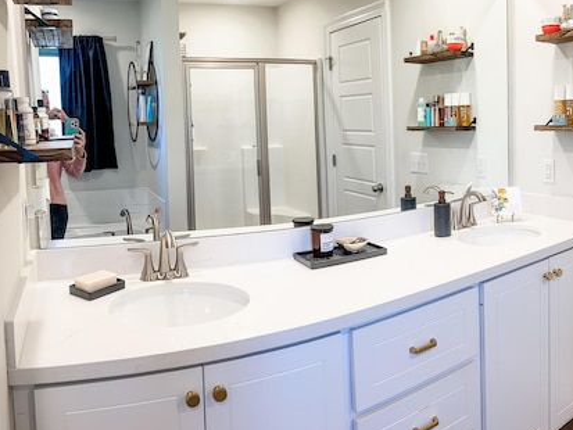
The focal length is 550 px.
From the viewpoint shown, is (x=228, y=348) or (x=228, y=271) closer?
(x=228, y=348)

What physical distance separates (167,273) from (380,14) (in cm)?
138

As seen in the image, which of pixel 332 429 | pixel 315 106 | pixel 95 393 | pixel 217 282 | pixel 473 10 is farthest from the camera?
pixel 473 10

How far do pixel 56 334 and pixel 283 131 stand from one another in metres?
1.07

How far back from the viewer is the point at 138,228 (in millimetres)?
1840

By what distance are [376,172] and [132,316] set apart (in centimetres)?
119

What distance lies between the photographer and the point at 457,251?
2066mm

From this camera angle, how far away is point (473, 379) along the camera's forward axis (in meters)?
1.82

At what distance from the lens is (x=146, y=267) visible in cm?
177

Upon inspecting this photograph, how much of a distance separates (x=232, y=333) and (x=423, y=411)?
0.71 meters

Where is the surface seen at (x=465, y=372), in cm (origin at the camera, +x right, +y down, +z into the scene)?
(59, 51, 179)

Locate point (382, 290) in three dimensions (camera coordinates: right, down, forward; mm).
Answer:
(282, 221, 1611)

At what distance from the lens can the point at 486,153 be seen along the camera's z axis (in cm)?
267

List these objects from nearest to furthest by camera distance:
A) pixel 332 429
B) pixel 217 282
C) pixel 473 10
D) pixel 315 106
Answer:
pixel 332 429
pixel 217 282
pixel 315 106
pixel 473 10

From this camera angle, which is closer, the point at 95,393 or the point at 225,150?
the point at 95,393

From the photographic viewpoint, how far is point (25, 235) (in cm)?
169

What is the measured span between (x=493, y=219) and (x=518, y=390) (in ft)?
2.96

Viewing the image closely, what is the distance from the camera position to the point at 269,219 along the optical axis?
2050 millimetres

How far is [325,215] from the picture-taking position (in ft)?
7.20

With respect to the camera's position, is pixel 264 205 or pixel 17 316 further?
pixel 264 205

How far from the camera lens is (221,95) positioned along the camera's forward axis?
192cm

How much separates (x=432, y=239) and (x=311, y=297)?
3.03 feet

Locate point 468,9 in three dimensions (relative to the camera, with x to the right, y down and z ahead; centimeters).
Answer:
(86, -98, 253)
